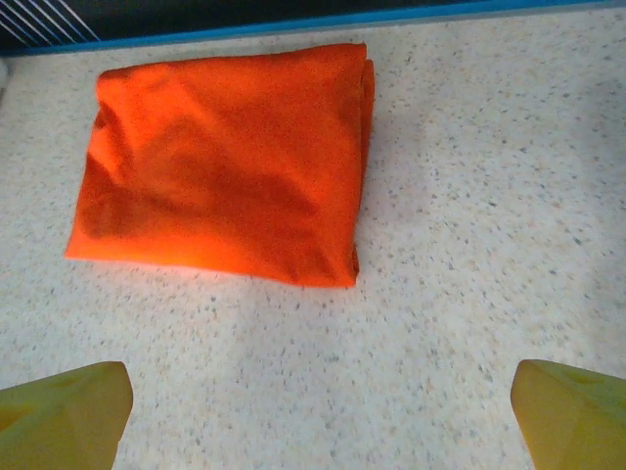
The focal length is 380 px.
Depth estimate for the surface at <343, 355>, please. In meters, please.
About 0.270 m.
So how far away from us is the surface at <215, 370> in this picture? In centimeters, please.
About 29.2 cm.
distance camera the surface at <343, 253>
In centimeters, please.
About 26.7 cm.
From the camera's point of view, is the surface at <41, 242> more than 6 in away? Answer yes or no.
Yes.
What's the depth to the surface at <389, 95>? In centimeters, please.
About 31.4 cm.
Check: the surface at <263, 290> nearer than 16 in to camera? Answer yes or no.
Yes.
